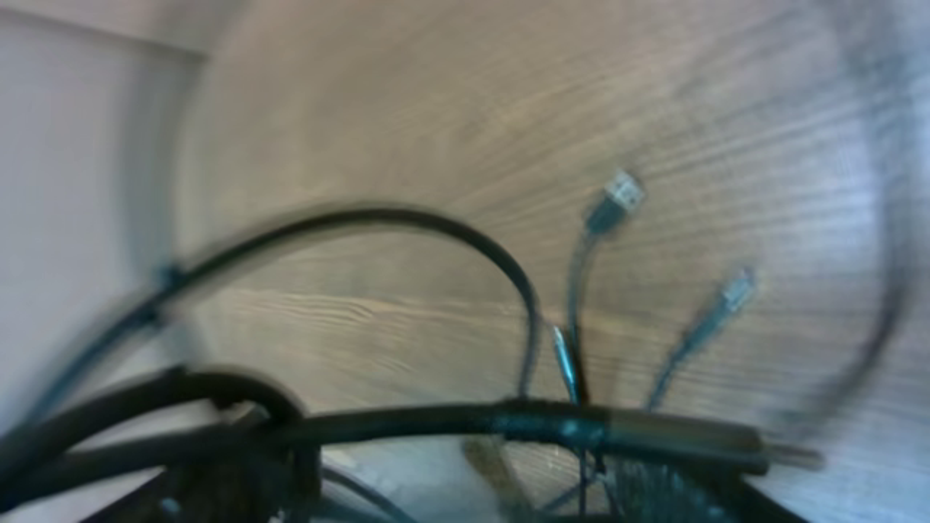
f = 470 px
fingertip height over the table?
16.0 centimetres
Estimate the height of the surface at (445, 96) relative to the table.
0.0 centimetres
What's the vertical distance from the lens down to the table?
22.2 centimetres
